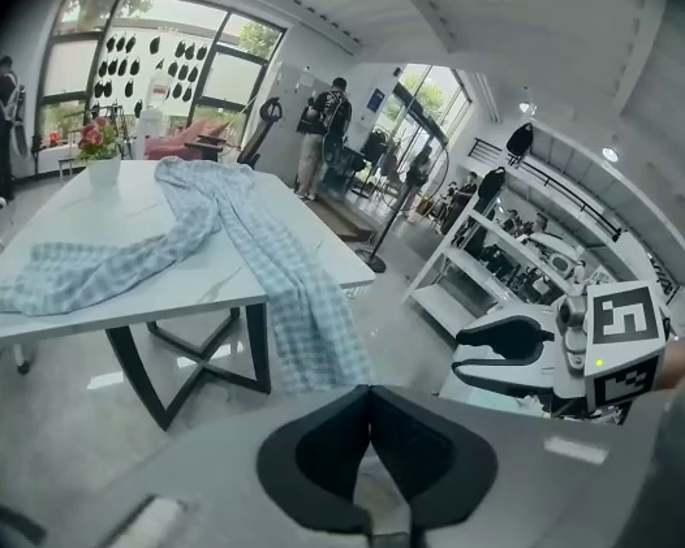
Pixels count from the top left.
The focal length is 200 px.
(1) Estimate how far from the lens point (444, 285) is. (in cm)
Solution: 207.3 centimetres.
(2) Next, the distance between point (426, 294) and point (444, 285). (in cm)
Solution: 47.9 centimetres.
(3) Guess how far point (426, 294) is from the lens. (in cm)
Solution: 177.3 centimetres.
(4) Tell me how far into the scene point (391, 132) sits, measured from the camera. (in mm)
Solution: 4289 millimetres.
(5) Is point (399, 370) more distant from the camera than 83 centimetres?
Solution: Yes.
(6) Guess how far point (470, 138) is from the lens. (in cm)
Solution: 557.8 centimetres.
